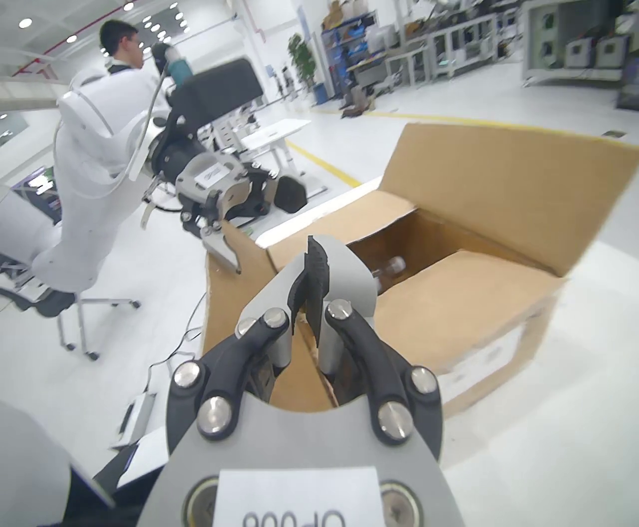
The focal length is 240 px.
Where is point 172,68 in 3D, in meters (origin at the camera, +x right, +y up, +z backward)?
(-0.097, 0.131, -0.162)

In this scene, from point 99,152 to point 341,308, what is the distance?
1.075 feet

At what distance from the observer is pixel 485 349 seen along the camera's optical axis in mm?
200

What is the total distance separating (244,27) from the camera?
5276mm

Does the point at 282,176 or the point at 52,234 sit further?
the point at 52,234

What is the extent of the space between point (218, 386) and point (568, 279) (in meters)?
0.27

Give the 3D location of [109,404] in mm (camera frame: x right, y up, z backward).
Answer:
(-1136, -863, -1273)

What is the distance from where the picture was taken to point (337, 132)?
379.8 centimetres

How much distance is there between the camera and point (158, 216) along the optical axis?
3.75 m

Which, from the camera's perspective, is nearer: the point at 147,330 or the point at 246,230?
the point at 147,330

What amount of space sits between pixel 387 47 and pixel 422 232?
5.62 m

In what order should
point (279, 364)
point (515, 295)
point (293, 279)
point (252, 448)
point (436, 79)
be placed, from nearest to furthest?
1. point (252, 448)
2. point (279, 364)
3. point (293, 279)
4. point (515, 295)
5. point (436, 79)

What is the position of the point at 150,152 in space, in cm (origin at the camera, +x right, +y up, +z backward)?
(-16.2, 10.2, -23.8)

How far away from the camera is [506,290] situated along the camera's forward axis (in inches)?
8.29

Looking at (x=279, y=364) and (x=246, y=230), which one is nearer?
(x=279, y=364)

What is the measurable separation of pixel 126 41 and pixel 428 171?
176.2cm

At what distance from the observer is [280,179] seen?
0.27 meters

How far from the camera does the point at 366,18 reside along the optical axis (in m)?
4.29

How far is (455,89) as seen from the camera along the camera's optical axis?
3335 mm

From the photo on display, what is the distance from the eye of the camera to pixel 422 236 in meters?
0.36

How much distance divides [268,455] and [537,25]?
13.207 feet

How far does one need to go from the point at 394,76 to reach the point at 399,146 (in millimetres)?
5565

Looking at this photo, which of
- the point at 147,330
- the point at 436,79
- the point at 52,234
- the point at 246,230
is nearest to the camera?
the point at 52,234
